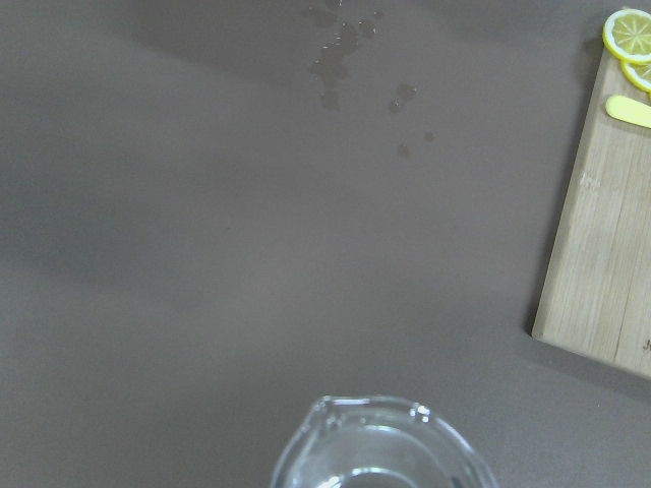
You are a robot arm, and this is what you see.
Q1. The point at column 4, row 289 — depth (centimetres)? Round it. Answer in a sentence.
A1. Measured from the camera, the point at column 4, row 289 is 37 cm away.

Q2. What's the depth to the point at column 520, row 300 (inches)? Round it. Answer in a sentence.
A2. The range from the camera to the point at column 520, row 300 is 16 in.

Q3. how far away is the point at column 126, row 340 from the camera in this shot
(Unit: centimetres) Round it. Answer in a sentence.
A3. The point at column 126, row 340 appears at a camera distance of 37 cm.

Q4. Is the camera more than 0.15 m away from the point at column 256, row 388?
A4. yes

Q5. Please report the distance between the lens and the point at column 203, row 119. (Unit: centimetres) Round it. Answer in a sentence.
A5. The point at column 203, row 119 appears at a camera distance of 41 cm.

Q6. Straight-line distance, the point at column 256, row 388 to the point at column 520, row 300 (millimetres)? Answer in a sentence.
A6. The 3D distance between the point at column 256, row 388 and the point at column 520, row 300 comes to 233 mm.

